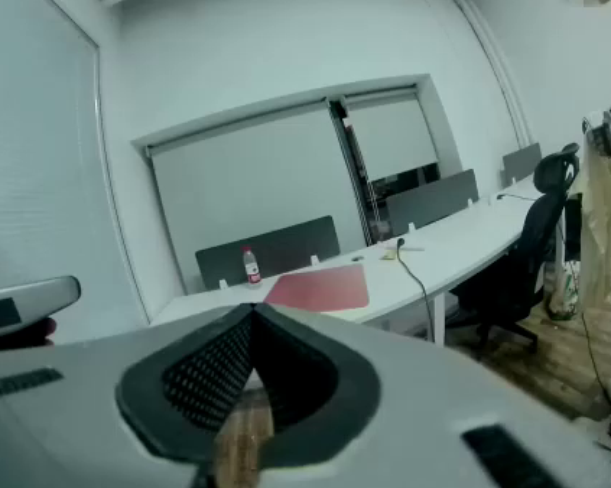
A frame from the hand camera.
What's the distance from my viewpoint to the small bottle near (253,266) (centimeters)?
=> roughly 108.7 cm
Let me know the depth of the spot at (389,100). I need it in centimeters.
=> roughly 146.8 cm
Quick one: depth of the spot at (114,45) (centimeters)?
=> roughly 70.0 cm
